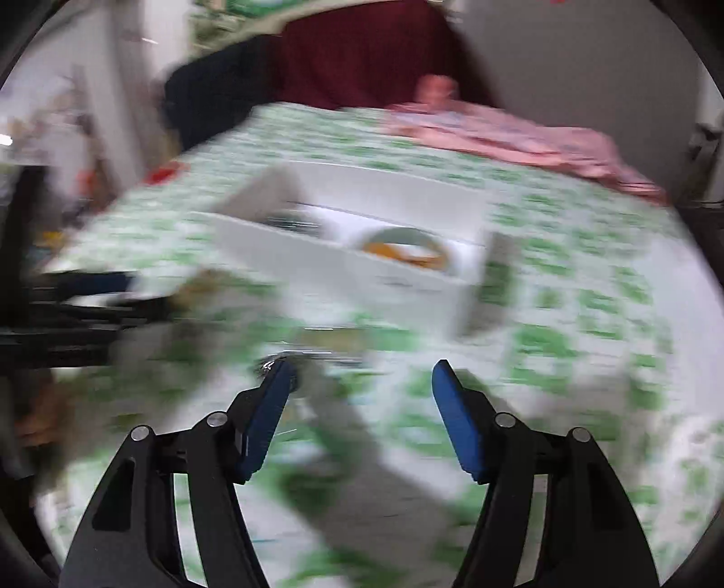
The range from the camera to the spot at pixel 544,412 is 10.7 cm.
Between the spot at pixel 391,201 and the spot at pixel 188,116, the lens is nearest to the spot at pixel 391,201.
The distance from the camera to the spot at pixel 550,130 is 47.1 cm.
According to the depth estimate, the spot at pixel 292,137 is 41.7 cm from the camera.
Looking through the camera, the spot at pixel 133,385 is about 12.8 cm away.
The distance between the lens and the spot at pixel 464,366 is 13.1 cm.
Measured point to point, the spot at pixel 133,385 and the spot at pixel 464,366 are 19.9 cm apart.
